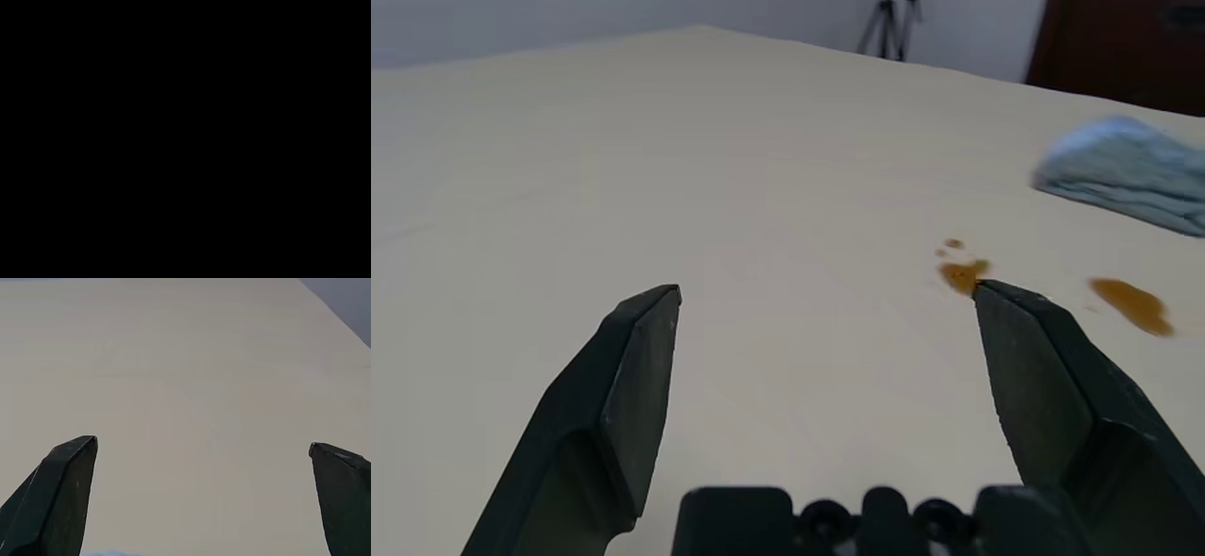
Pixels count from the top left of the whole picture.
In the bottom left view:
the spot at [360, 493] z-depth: 0.093 metres
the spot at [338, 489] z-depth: 0.103 metres
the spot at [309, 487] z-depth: 0.260 metres
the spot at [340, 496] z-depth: 0.102 metres
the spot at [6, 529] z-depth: 0.073 metres
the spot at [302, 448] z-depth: 0.295 metres
